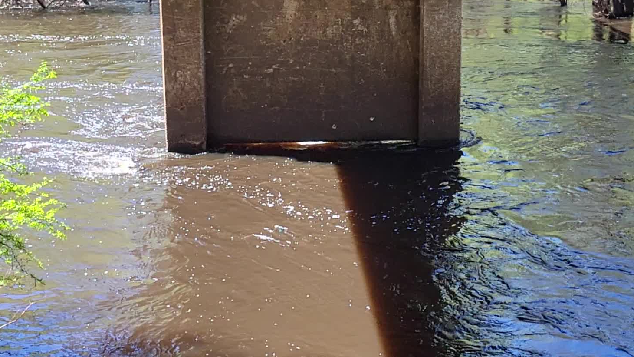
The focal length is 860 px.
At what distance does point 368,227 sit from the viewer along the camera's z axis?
24.1 feet

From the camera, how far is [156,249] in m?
6.92

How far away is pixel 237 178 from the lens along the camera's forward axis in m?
8.69

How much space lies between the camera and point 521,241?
7.00m

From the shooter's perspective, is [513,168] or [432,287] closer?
[432,287]

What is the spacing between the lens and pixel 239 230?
729 centimetres

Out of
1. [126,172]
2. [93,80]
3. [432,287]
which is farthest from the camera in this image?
[93,80]

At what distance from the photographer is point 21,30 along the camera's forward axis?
19483mm

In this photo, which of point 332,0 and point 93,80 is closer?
point 332,0

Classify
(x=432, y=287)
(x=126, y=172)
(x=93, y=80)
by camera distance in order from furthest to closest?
(x=93, y=80)
(x=126, y=172)
(x=432, y=287)

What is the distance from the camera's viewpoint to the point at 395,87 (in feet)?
31.9

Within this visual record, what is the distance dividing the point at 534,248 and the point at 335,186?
2.27 metres

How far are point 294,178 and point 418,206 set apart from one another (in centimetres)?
144

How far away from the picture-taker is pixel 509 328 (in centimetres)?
554

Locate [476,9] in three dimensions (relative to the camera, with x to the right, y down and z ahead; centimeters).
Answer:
(455, -481, 2435)

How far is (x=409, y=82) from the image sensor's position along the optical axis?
382 inches

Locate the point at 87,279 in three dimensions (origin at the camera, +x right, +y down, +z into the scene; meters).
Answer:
(-1.67, 0.74, 6.35)

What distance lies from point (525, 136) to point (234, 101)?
3.46m

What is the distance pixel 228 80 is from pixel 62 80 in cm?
484

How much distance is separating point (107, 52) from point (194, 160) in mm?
7799

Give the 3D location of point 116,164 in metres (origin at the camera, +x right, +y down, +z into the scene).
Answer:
(-2.09, -0.15, 9.09)

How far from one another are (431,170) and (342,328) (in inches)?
144

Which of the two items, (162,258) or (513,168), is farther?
(513,168)
